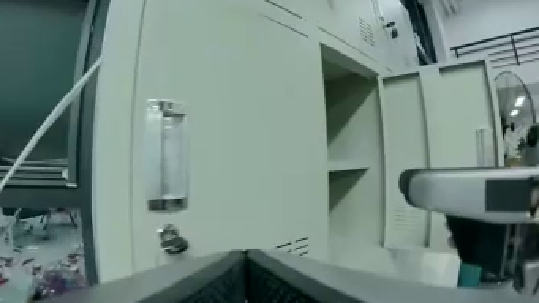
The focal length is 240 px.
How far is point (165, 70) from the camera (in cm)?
23.5
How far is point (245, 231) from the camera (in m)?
0.269
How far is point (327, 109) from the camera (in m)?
0.660
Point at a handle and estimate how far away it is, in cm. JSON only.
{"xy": [168, 153], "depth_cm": 22.8}
